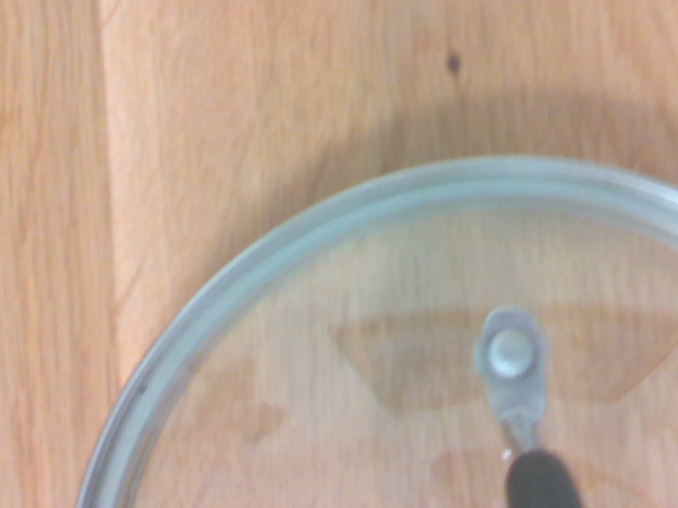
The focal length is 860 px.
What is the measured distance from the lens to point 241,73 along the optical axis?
196 mm

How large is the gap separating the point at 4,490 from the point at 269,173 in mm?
87

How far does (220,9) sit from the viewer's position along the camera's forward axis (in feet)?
0.649

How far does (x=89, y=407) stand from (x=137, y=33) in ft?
0.273

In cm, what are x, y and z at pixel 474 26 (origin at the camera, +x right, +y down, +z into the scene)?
(3.1, -5.2, 19.4)

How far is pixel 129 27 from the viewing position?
0.198 metres

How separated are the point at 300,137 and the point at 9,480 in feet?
0.313

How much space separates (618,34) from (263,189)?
0.284ft

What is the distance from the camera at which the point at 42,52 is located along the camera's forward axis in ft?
0.651

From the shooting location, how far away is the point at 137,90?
19.6 cm

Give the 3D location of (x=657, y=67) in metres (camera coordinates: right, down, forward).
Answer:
(0.071, -0.042, 0.190)

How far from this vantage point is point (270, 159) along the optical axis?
19.3 cm

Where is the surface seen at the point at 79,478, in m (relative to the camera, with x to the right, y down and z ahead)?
(-0.055, 0.048, 0.188)

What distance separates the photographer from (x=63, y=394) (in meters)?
0.190

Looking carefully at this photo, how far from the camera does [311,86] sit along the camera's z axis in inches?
7.64

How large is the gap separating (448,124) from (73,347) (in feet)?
0.311

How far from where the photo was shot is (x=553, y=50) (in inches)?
7.56

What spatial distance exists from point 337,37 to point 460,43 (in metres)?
0.028
